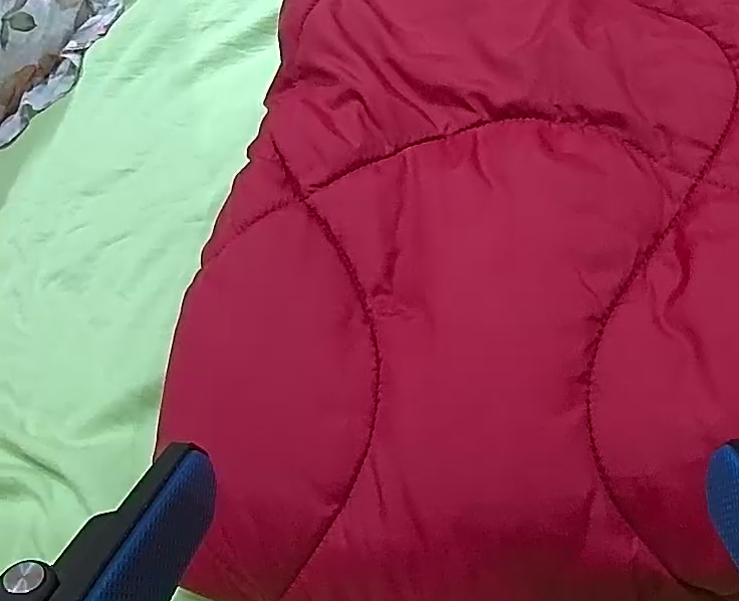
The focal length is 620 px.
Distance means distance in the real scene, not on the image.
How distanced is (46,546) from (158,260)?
18.9 cm

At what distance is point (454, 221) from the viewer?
0.212 metres

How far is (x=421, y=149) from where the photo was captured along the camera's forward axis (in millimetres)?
235

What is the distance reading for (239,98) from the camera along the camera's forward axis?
0.454m

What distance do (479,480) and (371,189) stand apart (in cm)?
11.4

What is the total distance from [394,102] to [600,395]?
0.146 metres

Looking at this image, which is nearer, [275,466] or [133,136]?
[275,466]

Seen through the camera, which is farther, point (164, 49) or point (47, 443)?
point (164, 49)

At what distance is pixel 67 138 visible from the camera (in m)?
0.501

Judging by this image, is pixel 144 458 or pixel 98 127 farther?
pixel 98 127

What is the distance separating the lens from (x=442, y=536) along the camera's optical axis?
6.57 inches

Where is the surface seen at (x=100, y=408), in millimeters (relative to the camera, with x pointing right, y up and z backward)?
(-155, -63, -334)

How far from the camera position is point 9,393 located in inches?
14.26

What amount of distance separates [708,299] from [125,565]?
0.538ft

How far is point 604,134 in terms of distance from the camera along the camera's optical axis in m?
0.216

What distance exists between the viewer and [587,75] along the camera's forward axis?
0.229 metres

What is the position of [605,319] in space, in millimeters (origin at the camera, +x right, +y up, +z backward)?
(69, -6, -176)

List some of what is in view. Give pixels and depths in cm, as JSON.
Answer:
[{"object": "lime-green sheet", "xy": [50, 207], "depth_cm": 45.5}]
